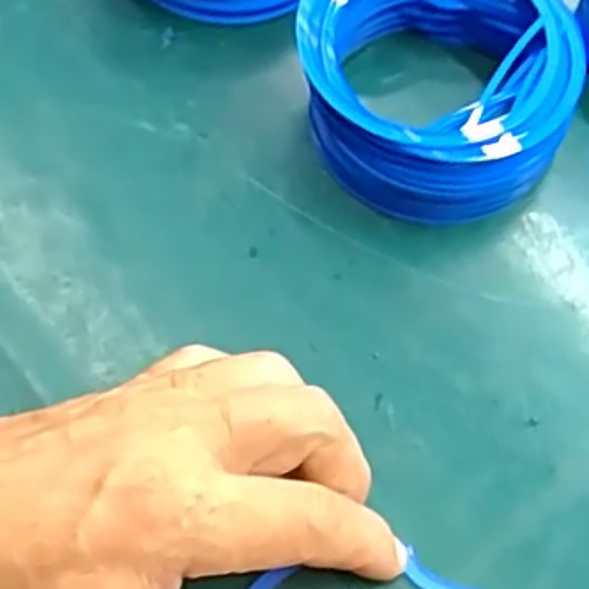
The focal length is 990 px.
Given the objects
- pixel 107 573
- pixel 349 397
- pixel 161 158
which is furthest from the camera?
pixel 161 158

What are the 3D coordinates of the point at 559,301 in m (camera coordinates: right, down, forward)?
(0.095, 0.002, 0.347)

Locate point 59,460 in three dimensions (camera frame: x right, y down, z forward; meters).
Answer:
(-0.060, 0.043, 0.261)

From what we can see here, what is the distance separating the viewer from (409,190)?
35.1 cm

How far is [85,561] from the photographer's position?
246 millimetres

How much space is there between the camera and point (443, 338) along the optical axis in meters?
0.342

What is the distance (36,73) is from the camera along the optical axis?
38.8 centimetres

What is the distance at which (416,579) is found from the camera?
0.994ft

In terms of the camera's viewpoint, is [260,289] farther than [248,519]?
Yes

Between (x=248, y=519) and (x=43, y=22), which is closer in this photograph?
(x=248, y=519)

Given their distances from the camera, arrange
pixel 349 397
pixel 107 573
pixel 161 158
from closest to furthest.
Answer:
pixel 107 573 → pixel 349 397 → pixel 161 158

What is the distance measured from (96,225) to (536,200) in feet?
0.529

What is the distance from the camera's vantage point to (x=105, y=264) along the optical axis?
0.352 meters

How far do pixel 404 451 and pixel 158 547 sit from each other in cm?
10.3

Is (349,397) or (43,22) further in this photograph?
(43,22)

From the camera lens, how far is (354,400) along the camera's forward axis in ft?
1.094

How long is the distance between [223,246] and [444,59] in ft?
0.402

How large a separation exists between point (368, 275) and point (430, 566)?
0.107 m

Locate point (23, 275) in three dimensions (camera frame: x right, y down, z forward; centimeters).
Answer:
(-9.2, -0.6, 35.0)

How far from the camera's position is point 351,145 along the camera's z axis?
0.351 metres

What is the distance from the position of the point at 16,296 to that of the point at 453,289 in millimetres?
151

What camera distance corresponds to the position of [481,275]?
13.91 inches

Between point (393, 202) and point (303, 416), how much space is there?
111 millimetres
